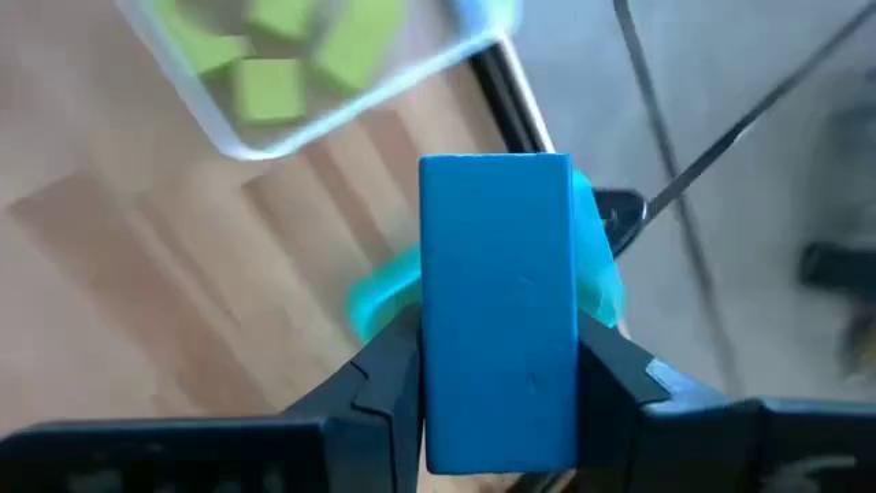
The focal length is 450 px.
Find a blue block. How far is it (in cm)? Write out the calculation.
Pixel: (500, 323)
Opposite edges: (422, 315), (574, 311)
Size in the image = √((574 − 422)² + (315 − 311)²) = 152 px
True size ≈ 2.8 cm
Distance = focal length × true size / size in the image = 450 × 2.8 / 152 = 8.3 cm
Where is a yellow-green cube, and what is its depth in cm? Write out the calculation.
Pixel: (268, 80)
Opposite edges: (234, 91), (304, 91)
Size in the image = 304 − 234 = 70 px
True size ≈ 4.0 cm
Distance = focal length × true size / size in the image = 450 × 4.0 / 70 = 25.7 cm
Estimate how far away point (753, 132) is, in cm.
190.1
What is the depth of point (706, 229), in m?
1.812
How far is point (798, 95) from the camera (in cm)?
204.8
